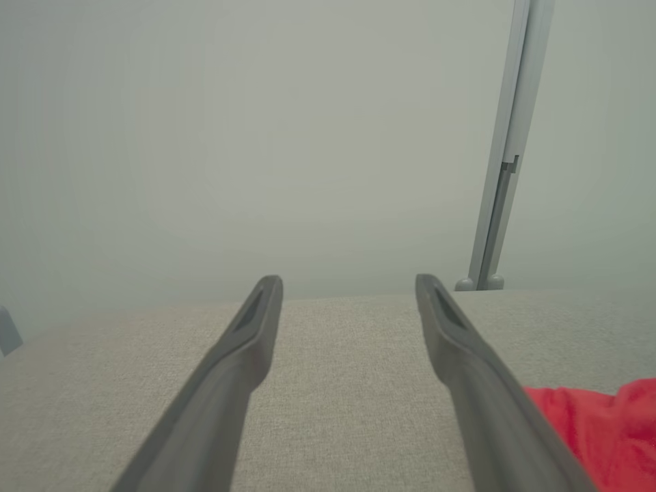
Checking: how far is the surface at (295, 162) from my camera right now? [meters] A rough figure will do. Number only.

0.61

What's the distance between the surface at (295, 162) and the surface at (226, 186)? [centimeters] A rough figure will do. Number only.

13

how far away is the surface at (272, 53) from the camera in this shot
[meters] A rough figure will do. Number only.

0.55

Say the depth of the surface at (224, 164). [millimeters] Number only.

602

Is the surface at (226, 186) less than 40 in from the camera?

Yes

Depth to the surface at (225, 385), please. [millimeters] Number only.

69

